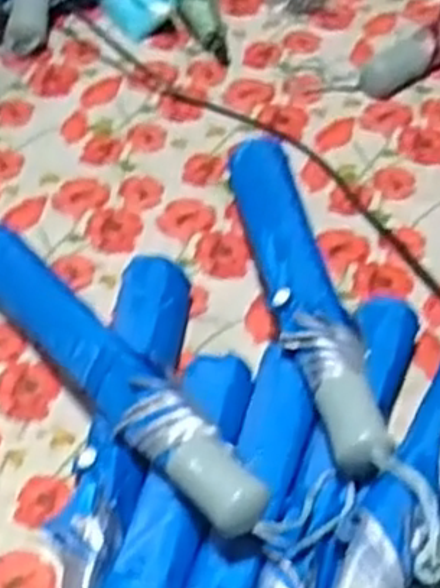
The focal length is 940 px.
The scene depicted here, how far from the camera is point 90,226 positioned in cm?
82.7

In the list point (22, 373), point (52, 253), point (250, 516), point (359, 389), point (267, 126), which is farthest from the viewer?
point (267, 126)

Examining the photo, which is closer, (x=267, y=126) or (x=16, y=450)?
(x=16, y=450)

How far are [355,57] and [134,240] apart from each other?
0.337m

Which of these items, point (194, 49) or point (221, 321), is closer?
point (221, 321)

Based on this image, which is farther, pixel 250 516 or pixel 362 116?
pixel 362 116

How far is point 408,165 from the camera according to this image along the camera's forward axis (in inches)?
34.57

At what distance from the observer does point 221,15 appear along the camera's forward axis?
3.389 feet

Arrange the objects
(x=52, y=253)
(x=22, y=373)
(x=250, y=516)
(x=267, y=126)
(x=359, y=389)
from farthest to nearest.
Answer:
(x=267, y=126) → (x=52, y=253) → (x=22, y=373) → (x=359, y=389) → (x=250, y=516)

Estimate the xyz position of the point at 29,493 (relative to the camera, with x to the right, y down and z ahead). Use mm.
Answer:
(-134, 140, 647)

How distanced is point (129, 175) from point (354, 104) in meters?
0.238

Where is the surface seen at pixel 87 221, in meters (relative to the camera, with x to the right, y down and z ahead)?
(-0.117, -0.063, 0.830)

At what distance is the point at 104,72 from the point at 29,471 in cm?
47.2

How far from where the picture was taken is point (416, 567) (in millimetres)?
531

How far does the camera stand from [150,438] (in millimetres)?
590

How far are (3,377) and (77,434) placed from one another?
8.0 centimetres

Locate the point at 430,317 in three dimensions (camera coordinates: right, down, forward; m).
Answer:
(0.169, 0.019, 0.762)

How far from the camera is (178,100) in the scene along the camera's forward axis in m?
0.941

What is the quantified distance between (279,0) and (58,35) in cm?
24.1

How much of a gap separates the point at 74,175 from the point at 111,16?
229mm

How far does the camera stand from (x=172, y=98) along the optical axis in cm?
94.4

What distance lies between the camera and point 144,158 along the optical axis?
888mm

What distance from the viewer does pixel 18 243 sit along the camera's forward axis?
2.446ft
